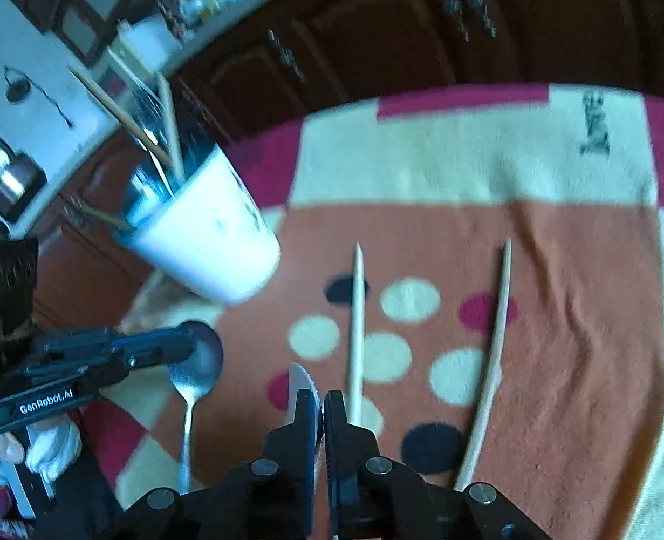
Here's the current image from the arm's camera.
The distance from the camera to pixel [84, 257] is 97.3 centimeters.
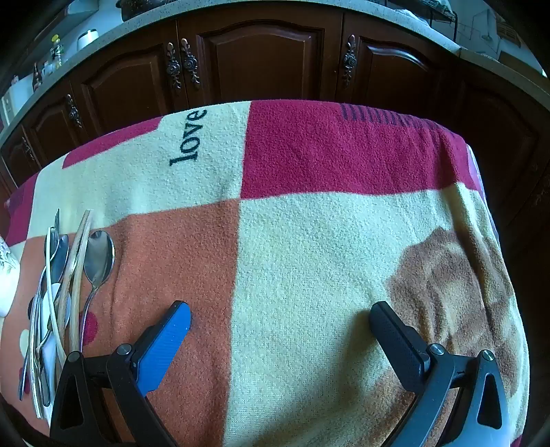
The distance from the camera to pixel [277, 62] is 37.8 centimeters.
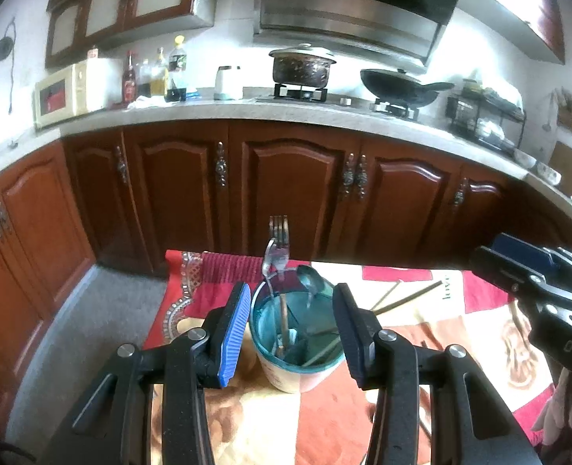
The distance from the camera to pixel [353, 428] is 23.8 centimeters.
